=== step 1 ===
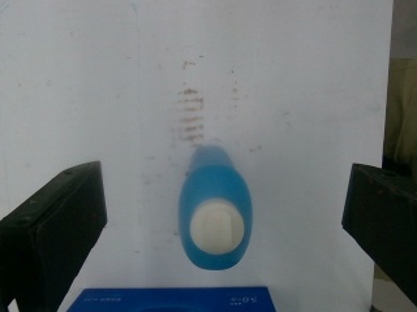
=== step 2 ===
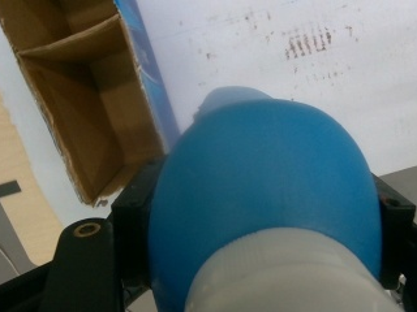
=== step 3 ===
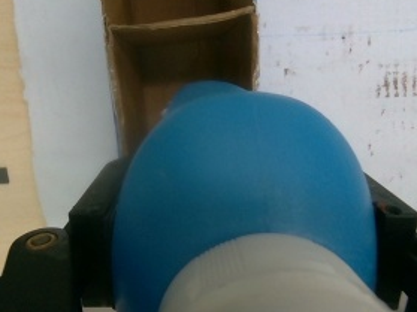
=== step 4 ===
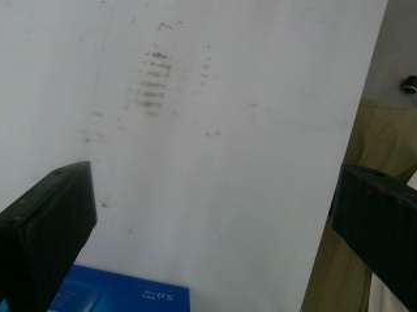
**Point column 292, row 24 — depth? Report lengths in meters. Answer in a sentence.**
Measured from the camera, point column 292, row 24 is 0.358 m away.

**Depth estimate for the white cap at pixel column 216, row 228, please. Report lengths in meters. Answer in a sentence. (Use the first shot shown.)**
The distance from the camera to the white cap at pixel column 216, row 228 comes out to 0.168 m.

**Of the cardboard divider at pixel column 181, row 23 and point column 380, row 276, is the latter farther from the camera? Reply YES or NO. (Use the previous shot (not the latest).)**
NO

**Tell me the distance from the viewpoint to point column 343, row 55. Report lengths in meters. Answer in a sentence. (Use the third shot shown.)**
Along the camera's viewing axis, point column 343, row 55 is 0.393 m out.

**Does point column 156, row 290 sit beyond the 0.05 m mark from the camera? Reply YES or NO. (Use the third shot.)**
YES

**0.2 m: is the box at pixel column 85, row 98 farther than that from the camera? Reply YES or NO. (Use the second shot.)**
YES

